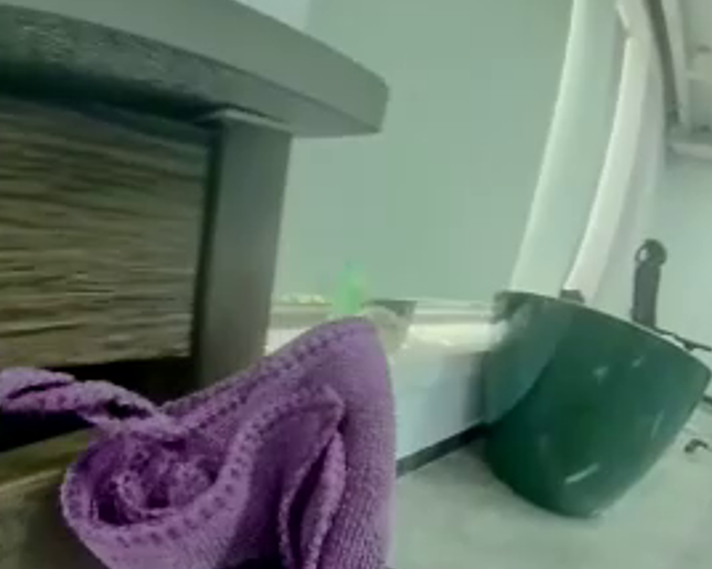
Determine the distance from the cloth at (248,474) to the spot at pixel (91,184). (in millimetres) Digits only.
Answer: 72
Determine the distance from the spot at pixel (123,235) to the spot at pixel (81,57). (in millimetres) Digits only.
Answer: 34
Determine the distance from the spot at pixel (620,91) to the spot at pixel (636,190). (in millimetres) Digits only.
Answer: 678
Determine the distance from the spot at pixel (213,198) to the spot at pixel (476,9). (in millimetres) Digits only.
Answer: 1435
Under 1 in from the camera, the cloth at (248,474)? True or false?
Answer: False
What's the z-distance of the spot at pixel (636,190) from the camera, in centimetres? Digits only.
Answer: 262.2
